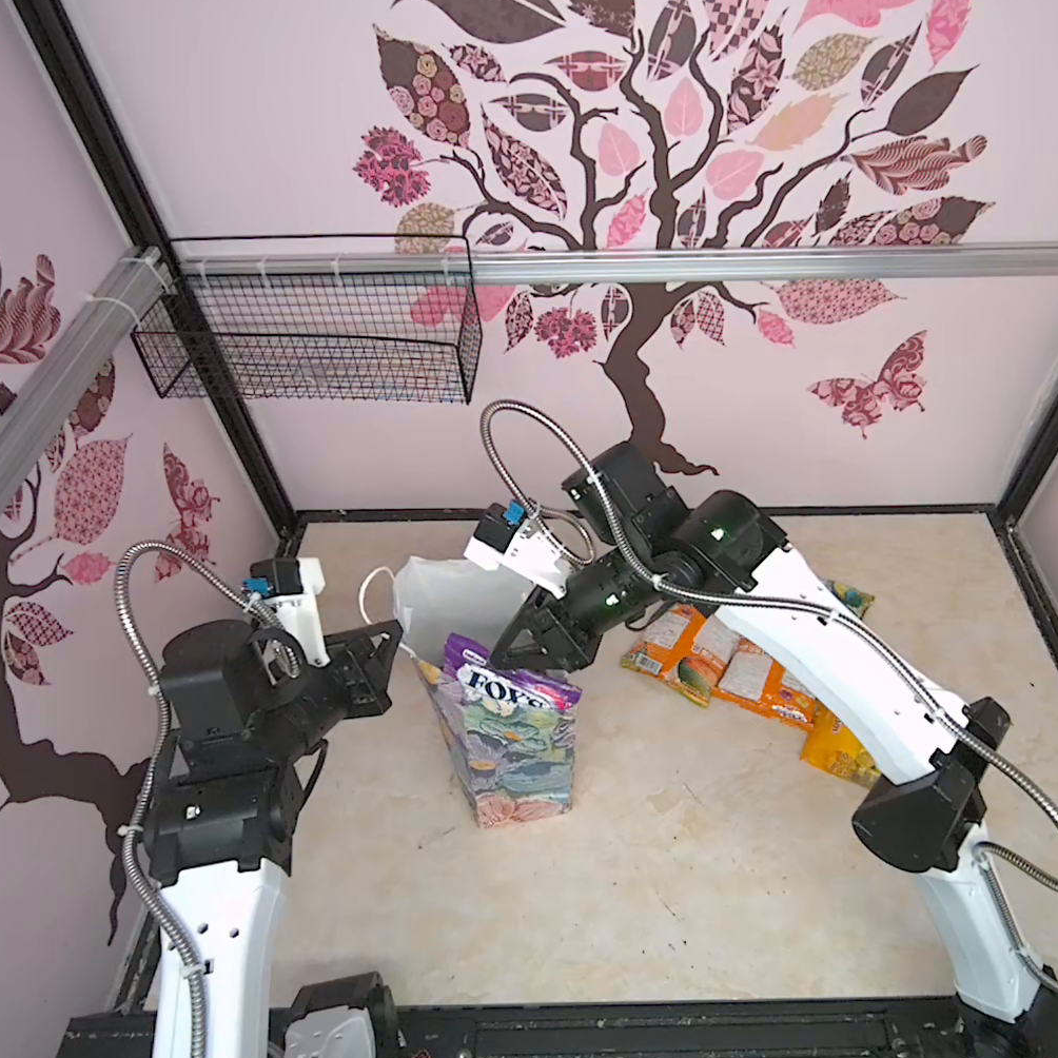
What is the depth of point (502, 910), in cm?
85.1
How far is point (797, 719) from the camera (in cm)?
97.6
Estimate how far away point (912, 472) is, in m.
1.239
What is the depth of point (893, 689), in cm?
52.2
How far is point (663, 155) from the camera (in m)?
0.865
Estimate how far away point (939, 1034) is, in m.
0.762
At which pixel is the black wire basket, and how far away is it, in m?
(415, 338), 0.816 m
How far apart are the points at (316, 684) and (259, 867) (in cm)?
16.2
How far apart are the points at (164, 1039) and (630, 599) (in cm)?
40.9
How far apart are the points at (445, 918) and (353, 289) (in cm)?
75.0
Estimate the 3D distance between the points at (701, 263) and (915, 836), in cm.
70.5
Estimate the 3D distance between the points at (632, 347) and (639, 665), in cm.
44.3
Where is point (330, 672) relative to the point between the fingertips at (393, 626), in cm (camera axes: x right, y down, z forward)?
-2.1, 3.2, -10.1
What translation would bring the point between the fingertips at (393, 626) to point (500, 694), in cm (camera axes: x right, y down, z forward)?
10.0, 6.3, -0.5
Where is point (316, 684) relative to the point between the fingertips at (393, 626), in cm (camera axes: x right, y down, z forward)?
-2.6, 3.9, -11.6
